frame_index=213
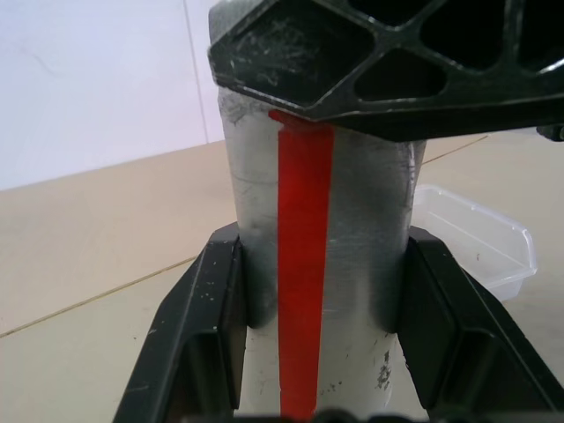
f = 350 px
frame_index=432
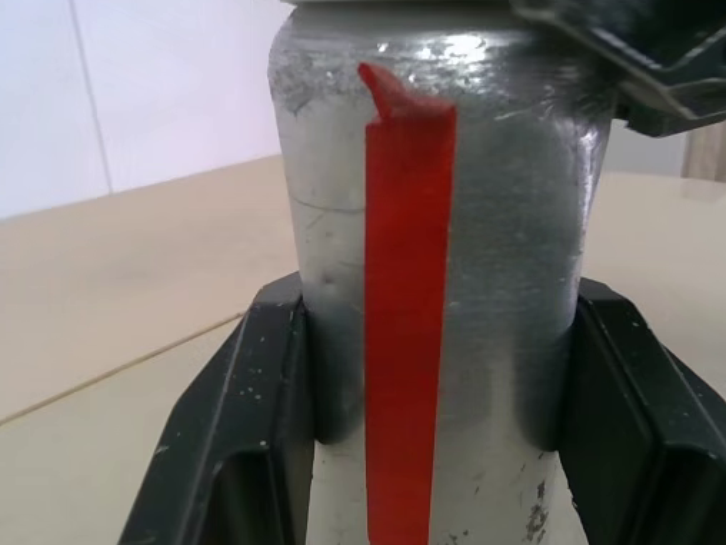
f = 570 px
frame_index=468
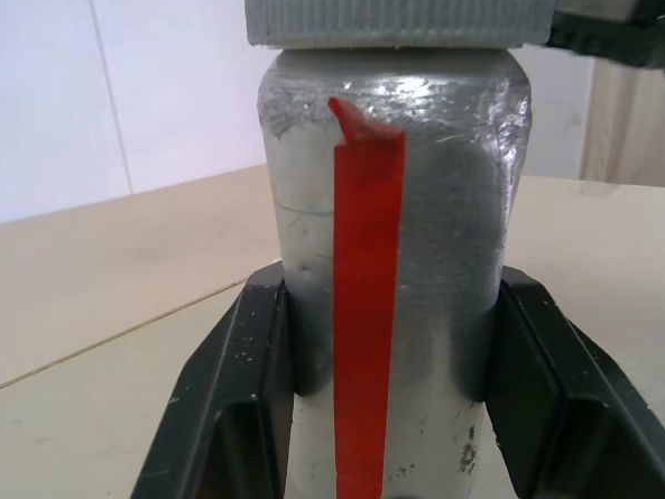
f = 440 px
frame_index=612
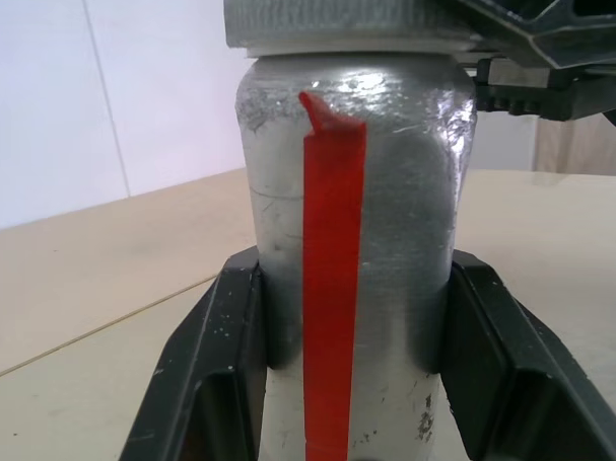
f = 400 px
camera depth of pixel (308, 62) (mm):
63
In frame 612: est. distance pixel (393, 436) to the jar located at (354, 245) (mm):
47
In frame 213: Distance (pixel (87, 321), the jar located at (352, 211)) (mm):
223
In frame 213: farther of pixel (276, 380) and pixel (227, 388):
pixel (276, 380)
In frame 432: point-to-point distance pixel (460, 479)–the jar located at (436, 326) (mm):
26
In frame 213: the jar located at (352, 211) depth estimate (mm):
65
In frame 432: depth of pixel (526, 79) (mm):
58
